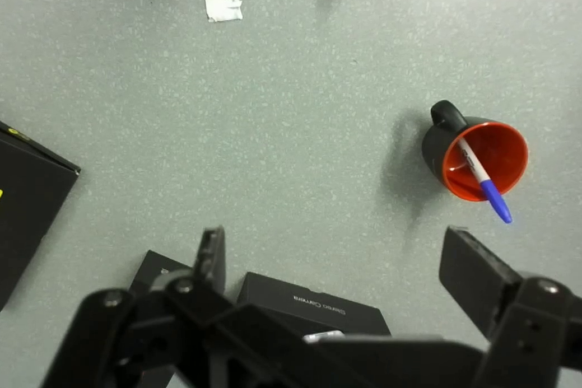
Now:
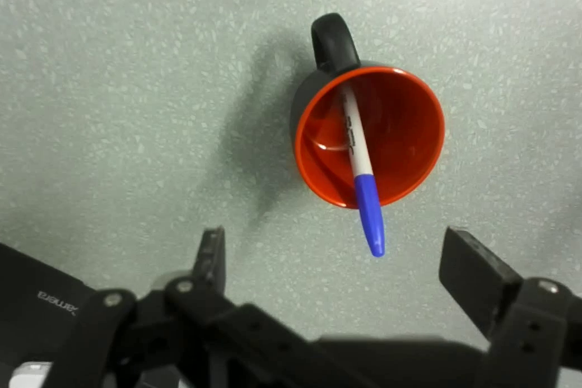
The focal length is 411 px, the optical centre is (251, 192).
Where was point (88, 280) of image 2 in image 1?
[311, 287]
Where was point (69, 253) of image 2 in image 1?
[297, 272]
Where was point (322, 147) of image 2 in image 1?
[451, 169]
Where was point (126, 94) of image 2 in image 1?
[322, 169]
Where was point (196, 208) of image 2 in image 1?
[372, 225]
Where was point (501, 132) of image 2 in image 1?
[563, 129]
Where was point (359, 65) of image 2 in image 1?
[468, 126]
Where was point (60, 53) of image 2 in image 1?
[284, 156]
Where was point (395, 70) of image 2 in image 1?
[489, 123]
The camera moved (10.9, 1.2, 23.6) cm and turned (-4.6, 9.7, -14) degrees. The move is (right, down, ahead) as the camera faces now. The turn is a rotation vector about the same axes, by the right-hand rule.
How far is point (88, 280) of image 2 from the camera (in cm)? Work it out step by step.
In image 1: (311, 287)
Lens distortion: small
Corrected for the turn = (311, 287) rotated by (4.6, -9.7, 14) degrees = (221, 256)
Parallax in x = 221 - 88 = 133 px
Pixels from centre = 221 - 251 = -30 px
Depth = (focal length × move right - pixels from centre × move ahead) / parallax = (411 × 10.9 - (-30) × 23.6) / 133 = (4479.9 - (-708)) / 133 = 5187.9 / 133 = 39.0 cm
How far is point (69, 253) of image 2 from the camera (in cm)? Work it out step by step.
In image 1: (297, 272)
Lens distortion: small
Corrected for the turn = (297, 272) rotated by (4.6, -9.7, 14) degrees = (211, 239)
Parallax in x = 211 - 69 = 142 px
Pixels from centre = 211 - 251 = -40 px
Depth = (focal length × move right - pixels from centre × move ahead) / parallax = (411 × 10.9 - (-40) × 23.6) / 142 = (4479.9 - (-944)) / 142 = 5423.9 / 142 = 38.2 cm
